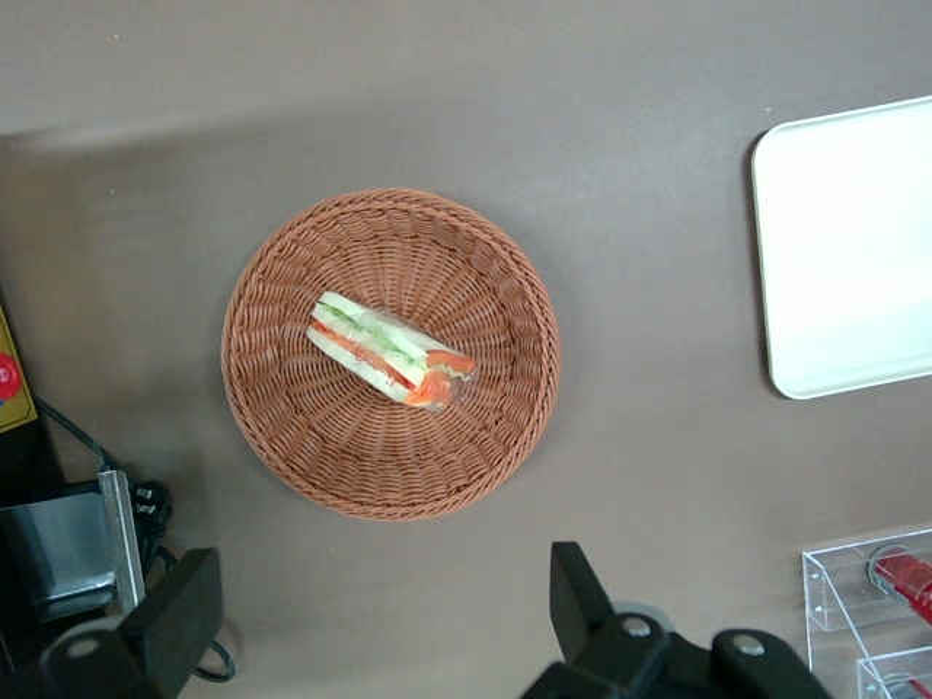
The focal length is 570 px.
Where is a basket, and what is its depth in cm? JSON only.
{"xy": [290, 290], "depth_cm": 51.5}
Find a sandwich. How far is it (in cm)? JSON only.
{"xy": [389, 348], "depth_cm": 43.6}
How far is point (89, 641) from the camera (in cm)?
10.1
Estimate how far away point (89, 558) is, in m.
0.525
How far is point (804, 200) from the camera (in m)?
0.536
